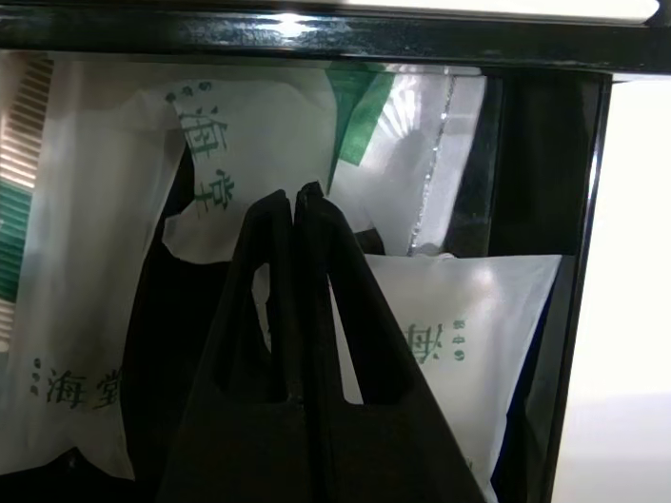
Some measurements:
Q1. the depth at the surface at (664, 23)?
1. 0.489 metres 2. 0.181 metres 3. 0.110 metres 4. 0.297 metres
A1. 3. 0.110 metres

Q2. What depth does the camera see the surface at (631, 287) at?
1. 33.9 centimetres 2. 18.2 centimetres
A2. 1. 33.9 centimetres

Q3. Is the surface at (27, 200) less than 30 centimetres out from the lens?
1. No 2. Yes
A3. 2. Yes

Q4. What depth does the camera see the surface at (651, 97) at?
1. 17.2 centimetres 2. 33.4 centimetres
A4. 2. 33.4 centimetres

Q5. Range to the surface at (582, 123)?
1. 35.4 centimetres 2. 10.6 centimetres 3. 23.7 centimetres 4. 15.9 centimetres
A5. 4. 15.9 centimetres

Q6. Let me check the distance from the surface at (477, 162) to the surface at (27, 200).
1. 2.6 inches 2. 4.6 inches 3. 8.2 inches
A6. 2. 4.6 inches

